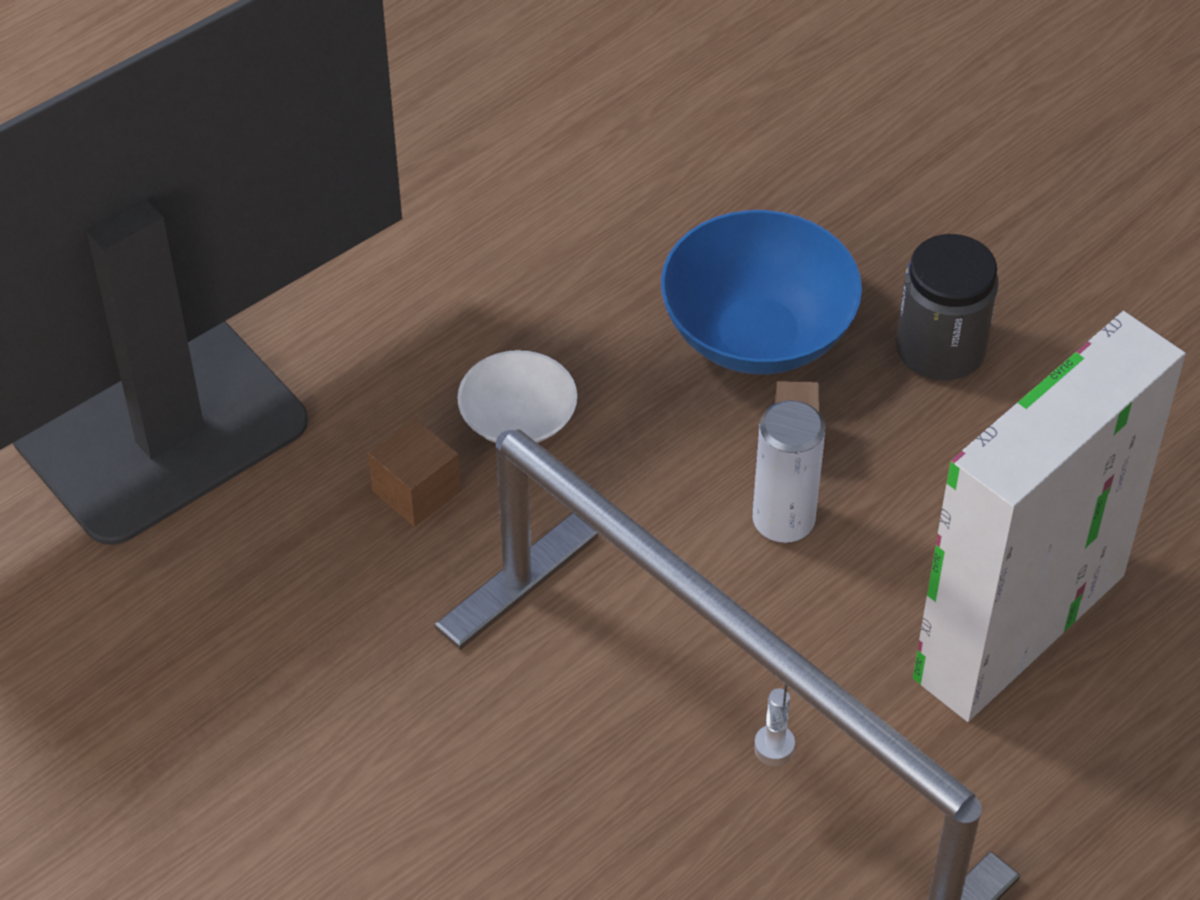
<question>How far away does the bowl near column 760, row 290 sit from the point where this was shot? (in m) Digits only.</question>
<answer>2.37</answer>
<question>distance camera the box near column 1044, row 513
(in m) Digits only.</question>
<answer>1.93</answer>
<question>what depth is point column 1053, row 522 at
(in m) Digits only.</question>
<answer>1.96</answer>
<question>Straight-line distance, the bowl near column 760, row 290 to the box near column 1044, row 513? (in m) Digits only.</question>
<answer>0.52</answer>
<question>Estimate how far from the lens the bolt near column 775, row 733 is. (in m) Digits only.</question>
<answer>1.98</answer>
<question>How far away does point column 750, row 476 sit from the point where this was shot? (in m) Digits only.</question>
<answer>2.25</answer>
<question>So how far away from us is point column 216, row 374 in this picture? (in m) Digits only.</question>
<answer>2.31</answer>
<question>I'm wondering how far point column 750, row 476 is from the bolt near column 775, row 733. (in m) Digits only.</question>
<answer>0.33</answer>
